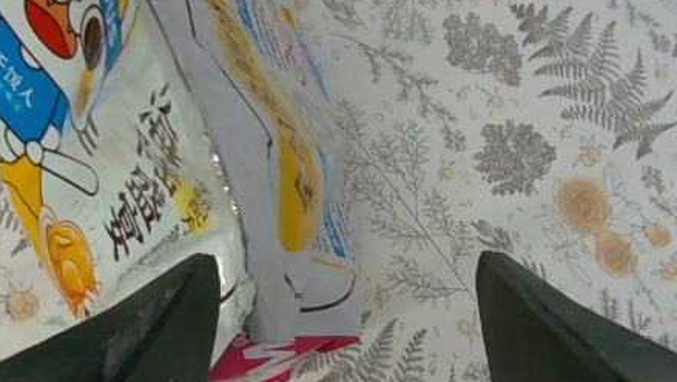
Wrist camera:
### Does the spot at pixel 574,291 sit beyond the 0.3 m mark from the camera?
yes

